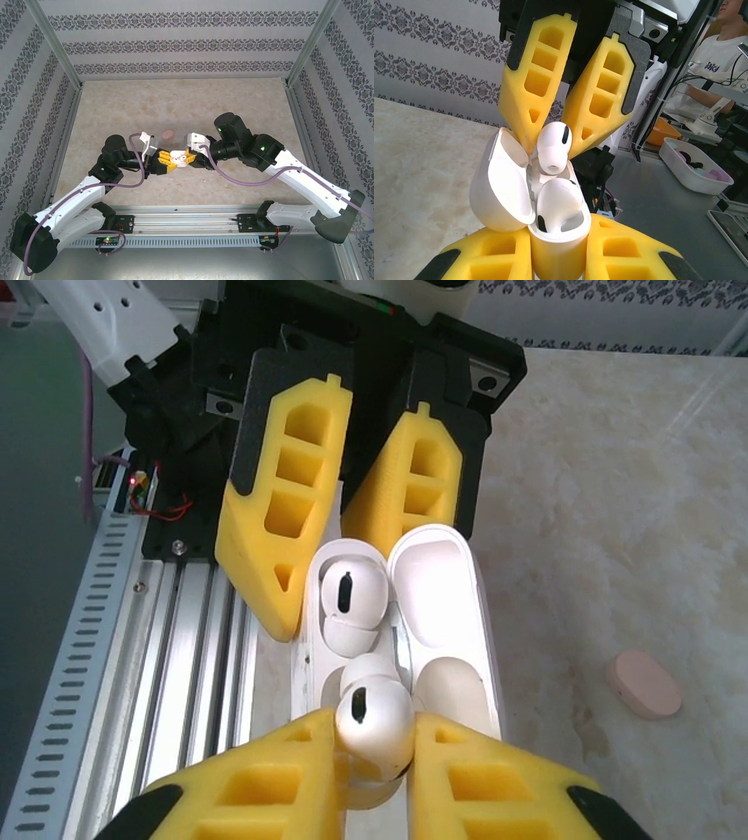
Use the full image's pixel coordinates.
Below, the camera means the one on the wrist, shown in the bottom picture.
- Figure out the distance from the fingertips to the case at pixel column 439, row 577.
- 3.7 cm
